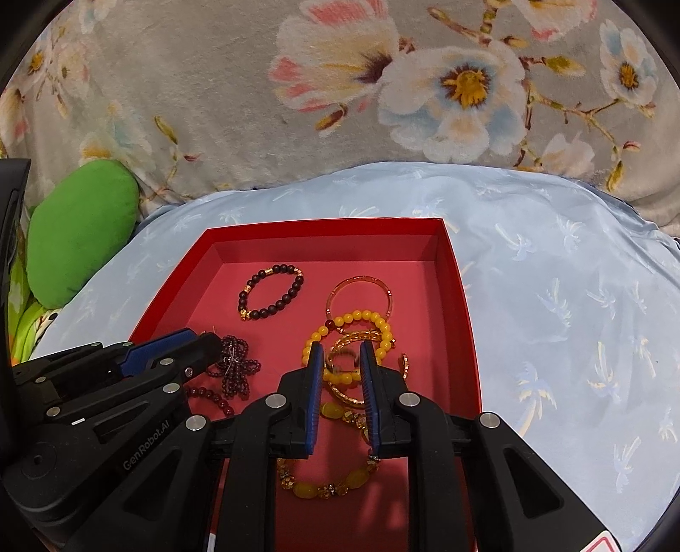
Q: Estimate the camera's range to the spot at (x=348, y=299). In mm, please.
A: Somewhere near 224 mm.
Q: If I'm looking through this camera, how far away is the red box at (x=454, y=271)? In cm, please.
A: I'd estimate 16.8 cm.
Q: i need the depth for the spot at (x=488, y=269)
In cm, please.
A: The spot at (x=488, y=269) sits about 21.5 cm away.
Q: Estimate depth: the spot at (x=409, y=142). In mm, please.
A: It's 341 mm away.
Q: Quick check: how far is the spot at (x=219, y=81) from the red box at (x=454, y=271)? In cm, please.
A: About 39.2 cm, straight-line.
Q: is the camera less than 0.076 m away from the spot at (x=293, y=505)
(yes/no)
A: No
